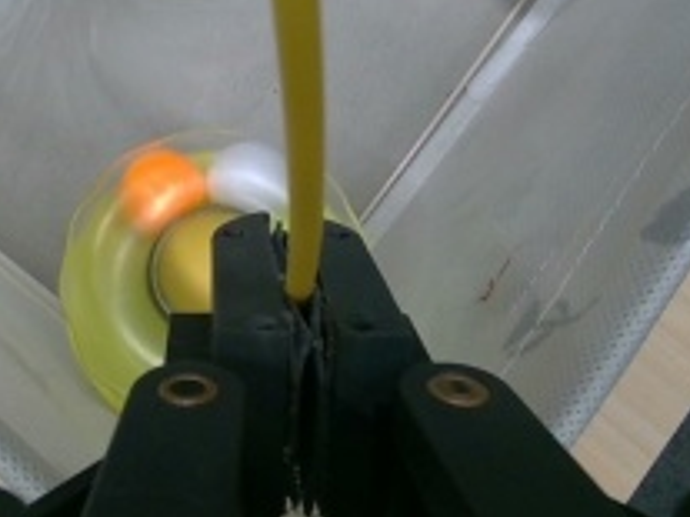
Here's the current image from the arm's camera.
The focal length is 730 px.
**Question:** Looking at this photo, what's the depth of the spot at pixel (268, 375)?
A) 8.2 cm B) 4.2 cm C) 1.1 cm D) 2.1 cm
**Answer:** A

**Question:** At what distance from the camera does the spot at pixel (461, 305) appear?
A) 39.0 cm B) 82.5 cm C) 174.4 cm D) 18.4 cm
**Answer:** D

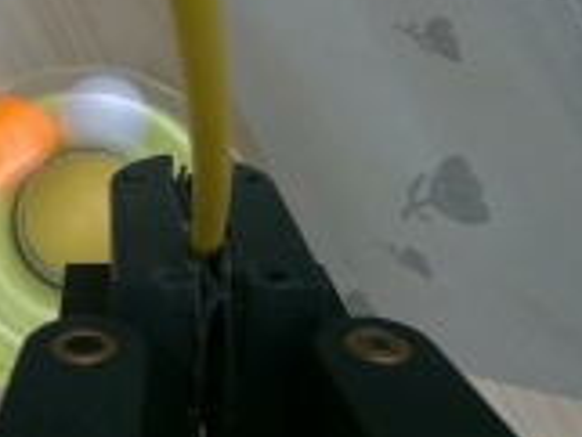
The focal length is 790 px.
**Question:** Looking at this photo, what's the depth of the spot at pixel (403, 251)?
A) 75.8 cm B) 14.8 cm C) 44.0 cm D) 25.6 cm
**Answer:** D

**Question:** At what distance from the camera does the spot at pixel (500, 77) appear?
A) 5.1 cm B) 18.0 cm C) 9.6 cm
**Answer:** B

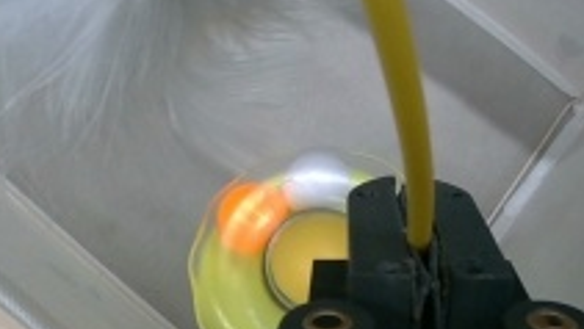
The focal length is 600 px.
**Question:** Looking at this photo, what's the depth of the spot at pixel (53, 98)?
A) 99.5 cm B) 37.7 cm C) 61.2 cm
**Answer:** B

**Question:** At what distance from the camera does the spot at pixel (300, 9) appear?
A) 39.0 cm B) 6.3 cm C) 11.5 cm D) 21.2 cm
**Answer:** A

